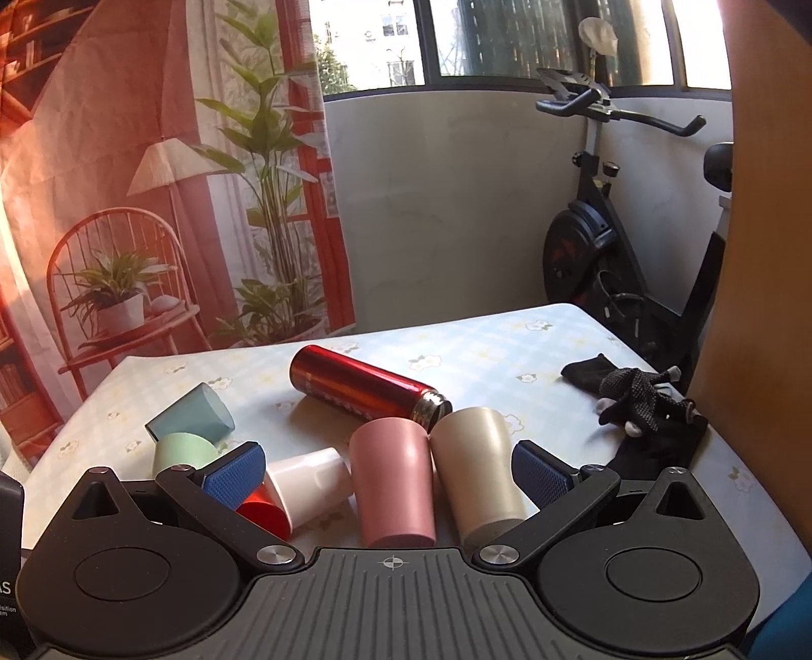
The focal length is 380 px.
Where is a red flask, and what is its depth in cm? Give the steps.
Location: (373, 393)
Edges: (360, 416), (378, 367)
Apparent size = sqrt((378 - 360)**2 + (416 - 367)**2) = 52 px
True size ~ 5.5 cm
Distance = focal length * true size / apparent size = 380 * 5.5 / 52 = 40.2 cm
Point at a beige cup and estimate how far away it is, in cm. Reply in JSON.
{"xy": [472, 448], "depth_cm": 28.6}
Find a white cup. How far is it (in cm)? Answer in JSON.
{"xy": [311, 484], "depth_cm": 29.1}
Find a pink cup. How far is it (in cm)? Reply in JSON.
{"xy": [390, 459], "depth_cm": 28.7}
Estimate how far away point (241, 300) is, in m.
1.04
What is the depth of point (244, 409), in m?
0.47
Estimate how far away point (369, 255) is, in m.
1.48
